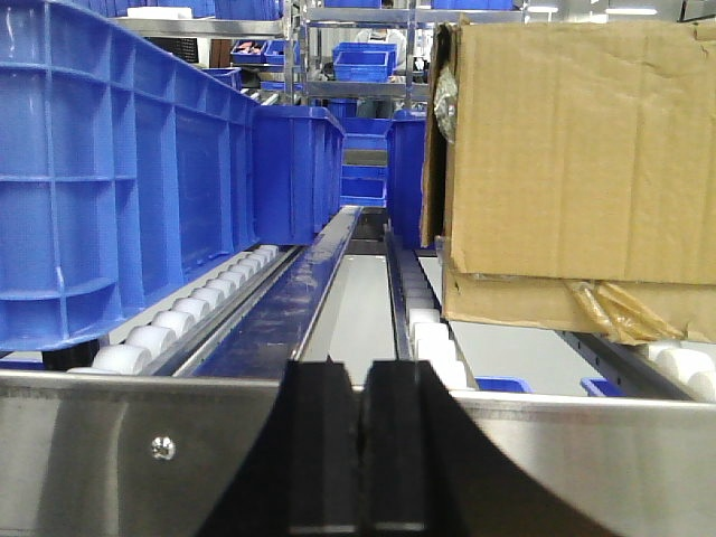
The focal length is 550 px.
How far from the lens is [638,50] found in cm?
32.7

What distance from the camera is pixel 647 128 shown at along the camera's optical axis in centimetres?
32.4

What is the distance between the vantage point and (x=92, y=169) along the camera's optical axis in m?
0.286

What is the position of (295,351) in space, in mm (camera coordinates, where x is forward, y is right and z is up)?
(291, -31, -53)

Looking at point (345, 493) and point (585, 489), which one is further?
point (585, 489)

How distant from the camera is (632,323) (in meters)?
0.359

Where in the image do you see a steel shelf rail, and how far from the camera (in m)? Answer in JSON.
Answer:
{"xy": [113, 449], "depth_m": 0.213}

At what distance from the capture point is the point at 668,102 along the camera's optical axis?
0.325 metres

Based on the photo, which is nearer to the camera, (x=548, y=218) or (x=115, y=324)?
(x=115, y=324)

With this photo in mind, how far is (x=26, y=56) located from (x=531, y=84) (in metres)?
0.265

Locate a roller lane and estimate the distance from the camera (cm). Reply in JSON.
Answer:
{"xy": [191, 308], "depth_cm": 38.3}

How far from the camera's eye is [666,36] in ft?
1.145

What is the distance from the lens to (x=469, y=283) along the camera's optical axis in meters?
0.371

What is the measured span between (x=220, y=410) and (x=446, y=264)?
0.676 ft

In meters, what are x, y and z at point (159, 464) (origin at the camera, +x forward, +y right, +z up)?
(0.212, -0.074, -0.081)

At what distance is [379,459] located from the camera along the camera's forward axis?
8.3cm

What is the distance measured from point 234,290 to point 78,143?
0.220 m

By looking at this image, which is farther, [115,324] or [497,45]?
[497,45]

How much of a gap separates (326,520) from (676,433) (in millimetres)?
203

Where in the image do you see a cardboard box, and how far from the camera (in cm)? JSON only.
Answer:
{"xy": [571, 157], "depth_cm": 32.3}
